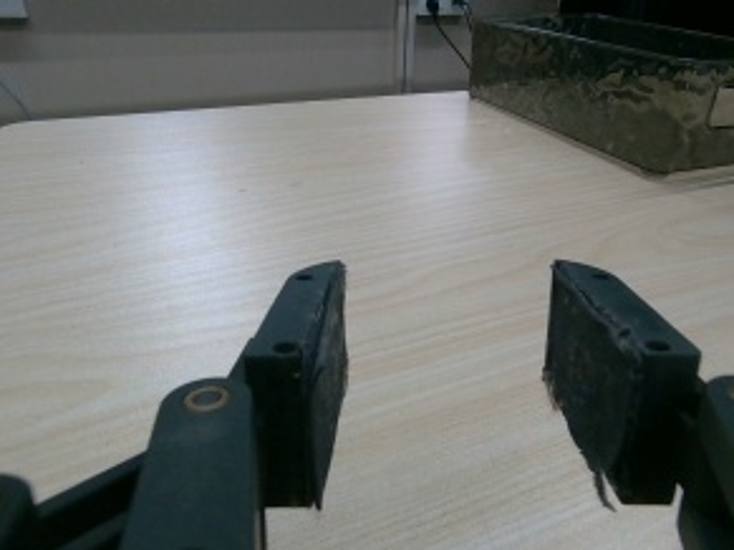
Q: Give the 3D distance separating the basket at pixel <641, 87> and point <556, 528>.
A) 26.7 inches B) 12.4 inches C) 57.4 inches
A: B) 12.4 inches
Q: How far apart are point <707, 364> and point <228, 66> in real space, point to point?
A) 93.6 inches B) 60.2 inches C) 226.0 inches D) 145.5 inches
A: B) 60.2 inches
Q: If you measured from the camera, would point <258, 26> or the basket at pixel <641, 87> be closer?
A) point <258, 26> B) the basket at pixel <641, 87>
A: B) the basket at pixel <641, 87>
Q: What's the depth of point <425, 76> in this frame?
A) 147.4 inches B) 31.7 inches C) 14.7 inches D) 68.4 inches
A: D) 68.4 inches
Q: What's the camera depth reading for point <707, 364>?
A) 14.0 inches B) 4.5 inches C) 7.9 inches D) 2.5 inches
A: C) 7.9 inches
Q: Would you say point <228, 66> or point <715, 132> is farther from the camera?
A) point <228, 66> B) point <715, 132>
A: A) point <228, 66>
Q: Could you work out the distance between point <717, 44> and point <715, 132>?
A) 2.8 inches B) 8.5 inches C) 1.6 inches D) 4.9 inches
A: D) 4.9 inches
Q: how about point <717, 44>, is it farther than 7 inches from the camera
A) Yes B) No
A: A) Yes
